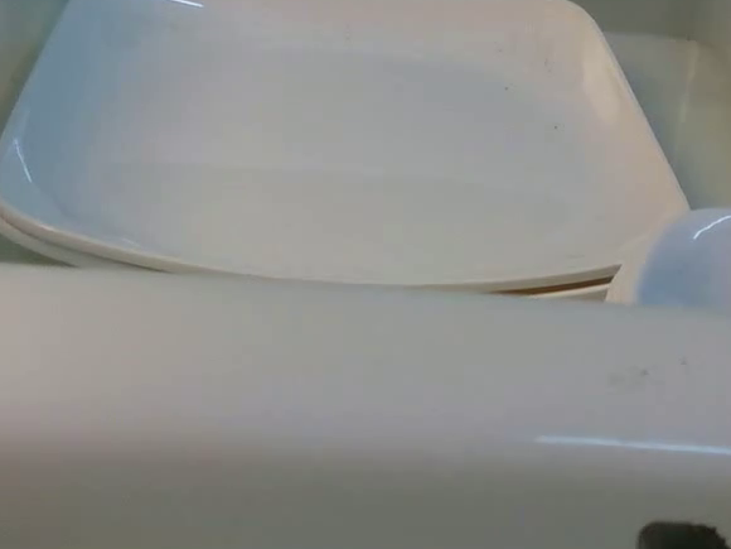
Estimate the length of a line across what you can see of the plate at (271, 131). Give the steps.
Actual size ≈ 22.5 cm
Edges: (14, 108), (661, 154)
Size in the image = sqrt((661 - 14)^2 + (154 - 108)^2) = 649 px
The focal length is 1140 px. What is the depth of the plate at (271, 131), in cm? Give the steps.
Depth = focal length * actual size / size in the image = 1140 * 22.5 / 649 = 39.5 cm
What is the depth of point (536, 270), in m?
0.354
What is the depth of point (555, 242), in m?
0.386
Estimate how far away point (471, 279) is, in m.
0.349
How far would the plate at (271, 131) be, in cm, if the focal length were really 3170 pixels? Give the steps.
Depth = focal length * actual size / size in the image = 3170 * 22.5 / 649 = 109.9 cm
